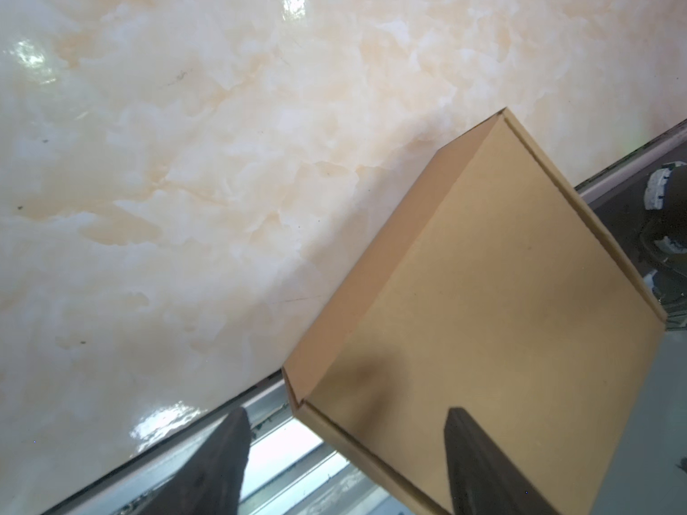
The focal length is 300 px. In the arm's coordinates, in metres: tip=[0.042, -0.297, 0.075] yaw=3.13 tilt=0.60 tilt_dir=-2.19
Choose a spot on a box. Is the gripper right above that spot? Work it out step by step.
Box: at (493, 310)
Spot straight below the gripper: (333, 403)
Error right in the image: about 0.074 m
Error up in the image: about 0.027 m
Image right, in the arm's axes = (cos(yaw), sin(yaw)) = (cos(3.13), sin(3.13)) = (-1.000, 0.012)
Image up, in the arm's axes = (-sin(yaw), cos(yaw)) = (-0.012, -1.000)
Move = error right * image right + error up * image up = 0.074 * (-1.000, 0.012) + 0.027 * (-0.012, -1.000) = (-0.074, -0.026) m
New position = tip + move = (0.042, -0.297) + (-0.074, -0.026) = (-0.032, -0.323) m
Distance to move = sqrt((-0.074)^2 + (-0.026)^2) = 0.078 m
Lined up (within 0.02 m)? 0.078 >= 0.02, so no
